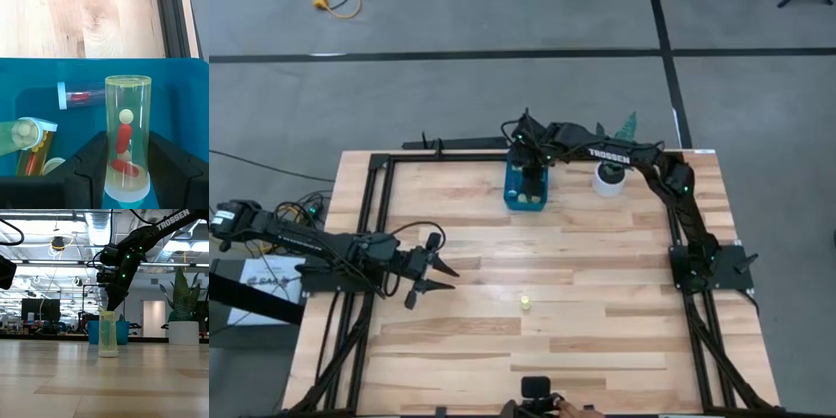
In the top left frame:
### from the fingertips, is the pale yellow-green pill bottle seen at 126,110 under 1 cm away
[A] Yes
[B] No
B

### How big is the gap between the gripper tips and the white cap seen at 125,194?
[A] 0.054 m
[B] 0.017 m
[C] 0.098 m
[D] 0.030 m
D

